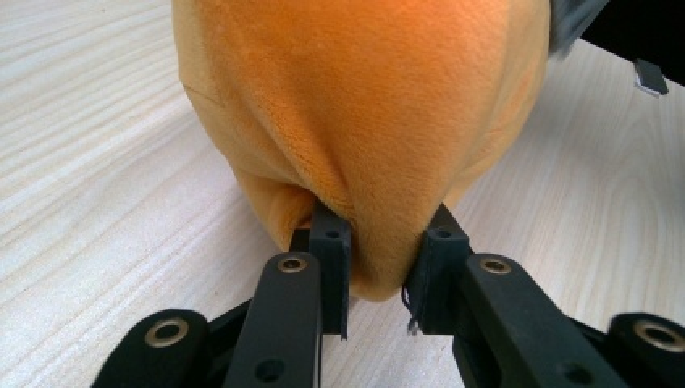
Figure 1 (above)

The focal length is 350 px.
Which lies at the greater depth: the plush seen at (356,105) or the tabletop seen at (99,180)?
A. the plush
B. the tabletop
B.
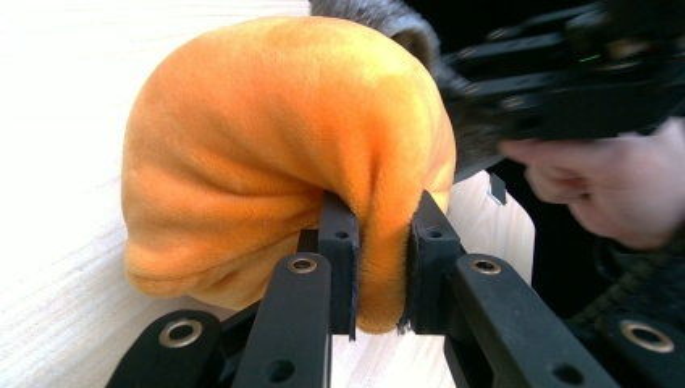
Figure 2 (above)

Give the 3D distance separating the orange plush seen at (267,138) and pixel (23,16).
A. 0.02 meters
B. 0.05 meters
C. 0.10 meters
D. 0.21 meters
D.
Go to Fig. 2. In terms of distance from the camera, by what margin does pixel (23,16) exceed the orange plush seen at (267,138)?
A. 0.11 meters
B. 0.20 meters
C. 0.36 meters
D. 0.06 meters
A.
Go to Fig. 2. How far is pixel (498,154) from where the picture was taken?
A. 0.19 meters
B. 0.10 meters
A.
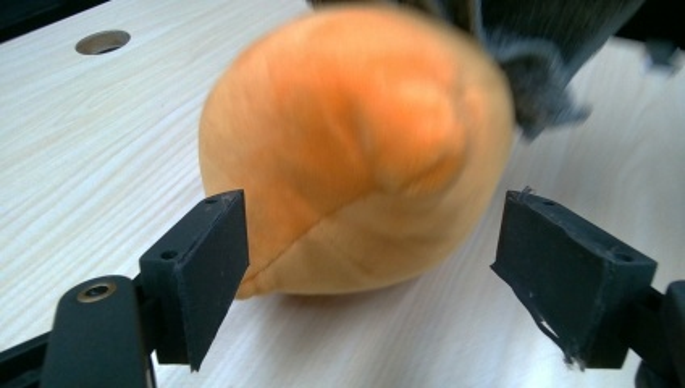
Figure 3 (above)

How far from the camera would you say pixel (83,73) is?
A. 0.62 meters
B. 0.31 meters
B.
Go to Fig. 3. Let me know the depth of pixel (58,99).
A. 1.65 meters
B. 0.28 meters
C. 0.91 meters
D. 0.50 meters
B.
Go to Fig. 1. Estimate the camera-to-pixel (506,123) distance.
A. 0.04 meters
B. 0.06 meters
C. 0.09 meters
C.
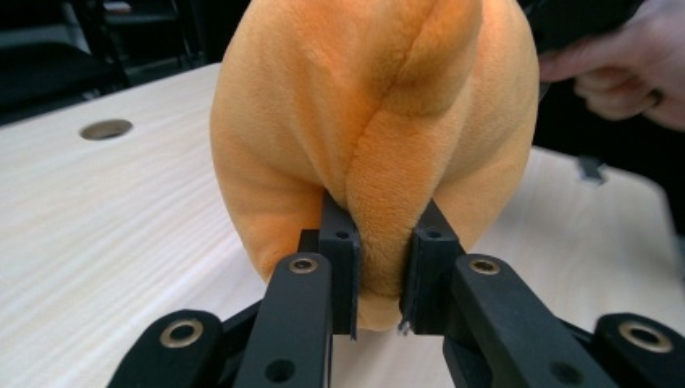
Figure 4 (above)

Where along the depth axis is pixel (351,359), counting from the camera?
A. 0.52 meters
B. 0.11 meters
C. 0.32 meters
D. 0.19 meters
D.
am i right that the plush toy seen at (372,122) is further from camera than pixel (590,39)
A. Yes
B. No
B.
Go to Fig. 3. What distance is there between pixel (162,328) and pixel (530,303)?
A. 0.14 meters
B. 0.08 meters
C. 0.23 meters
B.
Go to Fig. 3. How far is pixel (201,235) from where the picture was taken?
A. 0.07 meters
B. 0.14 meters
A.
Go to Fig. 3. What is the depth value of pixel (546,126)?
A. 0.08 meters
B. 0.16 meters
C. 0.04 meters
B.
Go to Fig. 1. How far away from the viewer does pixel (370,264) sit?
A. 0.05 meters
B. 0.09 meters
B.
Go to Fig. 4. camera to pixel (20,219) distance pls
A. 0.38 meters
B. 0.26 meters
B.
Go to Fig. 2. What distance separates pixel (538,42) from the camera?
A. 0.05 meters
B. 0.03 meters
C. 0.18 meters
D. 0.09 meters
C.
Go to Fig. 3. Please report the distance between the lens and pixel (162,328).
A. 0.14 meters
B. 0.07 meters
B.
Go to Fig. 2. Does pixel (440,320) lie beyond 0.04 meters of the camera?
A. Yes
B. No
A.
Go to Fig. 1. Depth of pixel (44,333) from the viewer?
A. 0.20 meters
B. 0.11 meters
B.
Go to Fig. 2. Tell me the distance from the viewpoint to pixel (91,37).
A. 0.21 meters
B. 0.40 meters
A.
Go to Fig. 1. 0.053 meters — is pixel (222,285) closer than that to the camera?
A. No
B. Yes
A.
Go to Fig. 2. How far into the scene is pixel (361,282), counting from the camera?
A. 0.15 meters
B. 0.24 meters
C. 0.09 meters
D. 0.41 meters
C.
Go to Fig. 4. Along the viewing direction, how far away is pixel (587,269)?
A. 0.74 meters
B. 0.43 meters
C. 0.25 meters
C.
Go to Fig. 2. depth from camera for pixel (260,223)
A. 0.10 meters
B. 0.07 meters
A.
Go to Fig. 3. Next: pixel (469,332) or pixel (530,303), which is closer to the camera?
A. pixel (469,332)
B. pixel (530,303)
B.
